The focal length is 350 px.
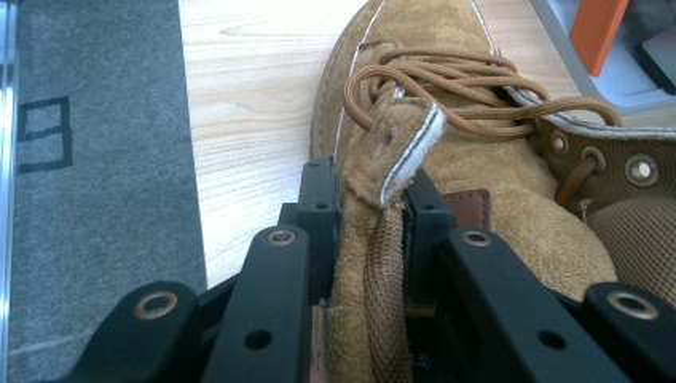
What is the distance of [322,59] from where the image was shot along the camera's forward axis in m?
0.253

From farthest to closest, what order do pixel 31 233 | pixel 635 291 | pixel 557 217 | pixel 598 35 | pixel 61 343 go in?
1. pixel 31 233
2. pixel 61 343
3. pixel 598 35
4. pixel 557 217
5. pixel 635 291

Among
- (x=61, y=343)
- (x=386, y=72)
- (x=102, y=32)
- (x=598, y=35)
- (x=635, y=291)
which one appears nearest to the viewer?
(x=635, y=291)

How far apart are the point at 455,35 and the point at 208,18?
0.181m

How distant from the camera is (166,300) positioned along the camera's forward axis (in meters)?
0.062

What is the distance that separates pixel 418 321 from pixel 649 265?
5.4 cm

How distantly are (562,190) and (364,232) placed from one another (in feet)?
0.240

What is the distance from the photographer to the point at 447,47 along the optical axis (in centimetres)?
15.9

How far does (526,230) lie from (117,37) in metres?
1.167

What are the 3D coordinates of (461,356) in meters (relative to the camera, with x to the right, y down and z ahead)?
(0.024, 0.032, 0.068)

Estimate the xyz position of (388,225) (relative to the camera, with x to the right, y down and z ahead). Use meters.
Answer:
(0.012, 0.008, 0.079)

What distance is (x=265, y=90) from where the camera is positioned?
0.787ft

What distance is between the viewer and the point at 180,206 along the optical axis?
2.726 ft

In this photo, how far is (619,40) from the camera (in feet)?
0.911

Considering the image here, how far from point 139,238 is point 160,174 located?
160 millimetres

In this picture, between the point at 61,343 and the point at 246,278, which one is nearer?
the point at 246,278

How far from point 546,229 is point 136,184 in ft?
3.030

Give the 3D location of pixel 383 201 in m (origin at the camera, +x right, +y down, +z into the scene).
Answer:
(0.010, 0.002, 0.078)

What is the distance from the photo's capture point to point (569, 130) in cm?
10.5

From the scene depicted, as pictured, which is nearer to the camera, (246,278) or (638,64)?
(246,278)

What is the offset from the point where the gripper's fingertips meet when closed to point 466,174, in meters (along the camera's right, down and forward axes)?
(0.033, -0.008, 0.005)

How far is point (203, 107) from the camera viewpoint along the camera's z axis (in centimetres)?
23.2

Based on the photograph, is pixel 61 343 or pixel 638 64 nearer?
pixel 638 64

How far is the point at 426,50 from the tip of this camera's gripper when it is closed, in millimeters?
86

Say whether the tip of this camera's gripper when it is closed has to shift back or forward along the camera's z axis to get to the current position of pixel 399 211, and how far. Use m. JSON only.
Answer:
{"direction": "back", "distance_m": 0.031}

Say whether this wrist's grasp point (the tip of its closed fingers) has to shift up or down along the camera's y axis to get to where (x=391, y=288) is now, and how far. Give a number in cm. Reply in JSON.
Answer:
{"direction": "down", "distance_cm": 1.9}

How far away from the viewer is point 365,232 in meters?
0.080
